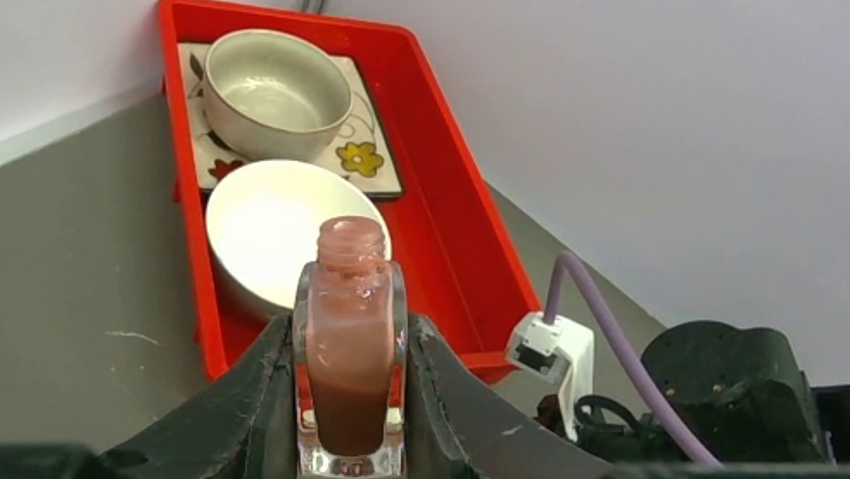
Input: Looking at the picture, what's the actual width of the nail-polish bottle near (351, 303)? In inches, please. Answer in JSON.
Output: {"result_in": 0.8}
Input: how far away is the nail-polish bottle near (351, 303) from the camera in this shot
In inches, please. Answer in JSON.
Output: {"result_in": 4.6}
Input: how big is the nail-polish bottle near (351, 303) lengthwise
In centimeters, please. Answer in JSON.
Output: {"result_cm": 4.8}
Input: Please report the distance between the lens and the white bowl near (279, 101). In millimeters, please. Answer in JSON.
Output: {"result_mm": 701}
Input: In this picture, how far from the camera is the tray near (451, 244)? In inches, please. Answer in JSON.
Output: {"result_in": 26.9}
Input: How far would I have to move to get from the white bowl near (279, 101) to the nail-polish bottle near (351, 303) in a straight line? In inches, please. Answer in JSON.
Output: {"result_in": 24.0}
